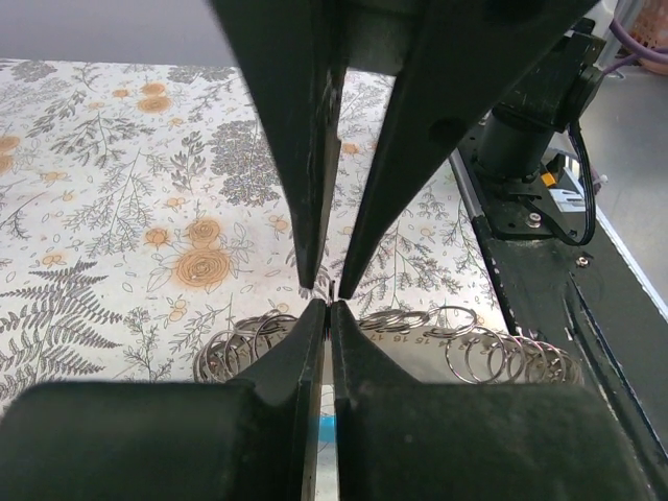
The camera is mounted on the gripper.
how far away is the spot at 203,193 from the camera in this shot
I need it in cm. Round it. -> Maybe 39 cm.
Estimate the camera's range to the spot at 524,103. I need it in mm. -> It's 334 mm away.
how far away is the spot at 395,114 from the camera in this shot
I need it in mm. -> The depth is 87 mm.
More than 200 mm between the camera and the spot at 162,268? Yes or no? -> yes
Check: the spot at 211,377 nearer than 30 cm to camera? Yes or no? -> yes
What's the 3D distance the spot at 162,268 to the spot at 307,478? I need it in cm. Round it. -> Straight line: 29 cm.
